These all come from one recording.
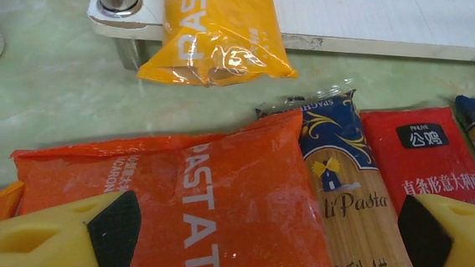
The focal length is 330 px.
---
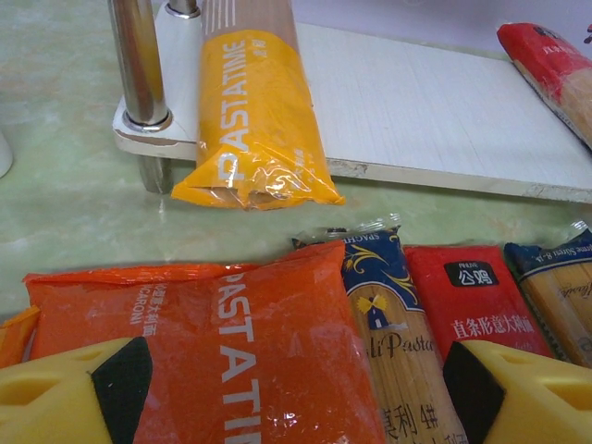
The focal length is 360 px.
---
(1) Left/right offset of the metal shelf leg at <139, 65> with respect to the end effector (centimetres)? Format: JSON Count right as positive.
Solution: {"right_cm": -9.1}
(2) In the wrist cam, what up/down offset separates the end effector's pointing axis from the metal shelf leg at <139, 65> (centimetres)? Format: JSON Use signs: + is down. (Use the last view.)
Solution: {"down_cm": -5.1}
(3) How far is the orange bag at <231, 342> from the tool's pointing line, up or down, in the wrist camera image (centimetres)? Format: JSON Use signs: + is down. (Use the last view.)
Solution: {"down_cm": 5.7}
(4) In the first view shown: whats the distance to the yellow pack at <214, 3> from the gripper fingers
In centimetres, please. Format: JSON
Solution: {"estimate_cm": 13.8}
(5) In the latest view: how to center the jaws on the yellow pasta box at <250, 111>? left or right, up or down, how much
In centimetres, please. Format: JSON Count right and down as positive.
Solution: {"right_cm": -3.0, "down_cm": -2.6}
